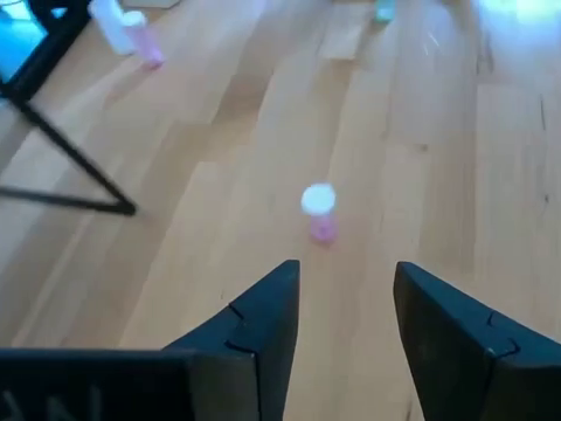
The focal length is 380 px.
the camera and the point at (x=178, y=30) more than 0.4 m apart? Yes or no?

yes

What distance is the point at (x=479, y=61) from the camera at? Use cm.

42.2 cm from the camera.

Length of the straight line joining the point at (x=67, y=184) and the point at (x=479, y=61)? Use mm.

It comes to 481 mm.

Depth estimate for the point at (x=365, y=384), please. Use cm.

28.2 cm or so.

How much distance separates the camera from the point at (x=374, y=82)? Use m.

The depth is 0.429 m.

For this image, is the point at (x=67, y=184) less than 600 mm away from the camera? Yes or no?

yes

